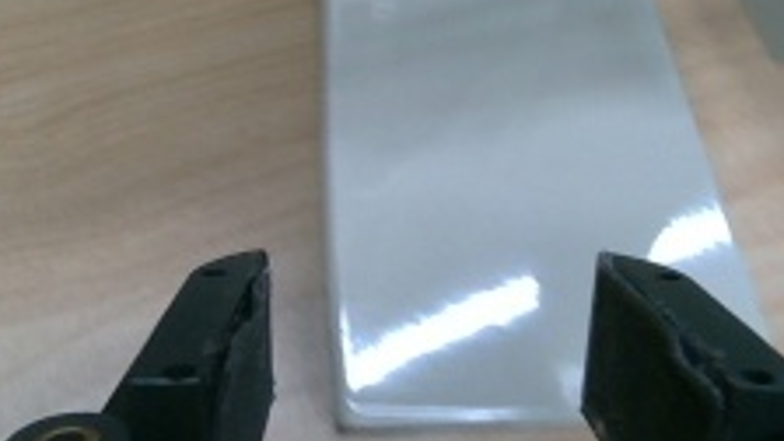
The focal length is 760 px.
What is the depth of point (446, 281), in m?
0.151
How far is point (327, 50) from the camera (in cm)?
18.1
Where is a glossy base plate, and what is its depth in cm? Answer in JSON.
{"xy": [519, 159], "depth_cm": 16.7}
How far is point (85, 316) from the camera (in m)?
0.142
